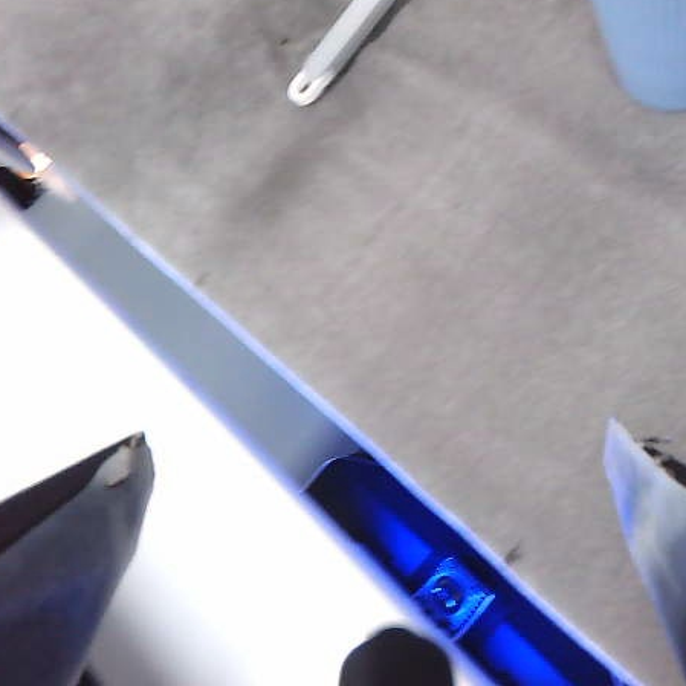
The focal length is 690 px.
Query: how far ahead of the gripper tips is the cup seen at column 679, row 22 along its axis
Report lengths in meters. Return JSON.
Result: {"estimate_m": 0.161}
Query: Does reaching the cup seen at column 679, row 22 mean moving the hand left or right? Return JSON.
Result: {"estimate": "right"}
